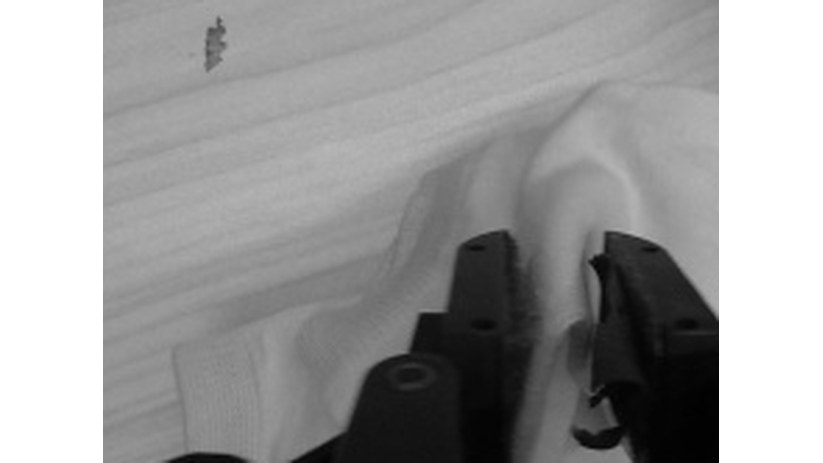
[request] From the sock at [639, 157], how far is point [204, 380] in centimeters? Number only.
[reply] 12.3
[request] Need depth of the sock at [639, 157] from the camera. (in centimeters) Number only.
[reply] 14.8
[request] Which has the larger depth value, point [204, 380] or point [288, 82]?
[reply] point [288, 82]
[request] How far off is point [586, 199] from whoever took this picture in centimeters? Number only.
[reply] 12.6
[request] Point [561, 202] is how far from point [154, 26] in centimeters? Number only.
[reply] 13.2
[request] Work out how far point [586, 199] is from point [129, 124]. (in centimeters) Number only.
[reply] 13.0
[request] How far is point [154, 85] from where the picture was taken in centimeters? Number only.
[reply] 18.4
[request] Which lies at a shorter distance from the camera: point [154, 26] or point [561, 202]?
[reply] point [561, 202]
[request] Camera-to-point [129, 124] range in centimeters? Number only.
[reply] 18.2
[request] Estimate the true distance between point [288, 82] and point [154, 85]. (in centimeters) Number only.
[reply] 3.7
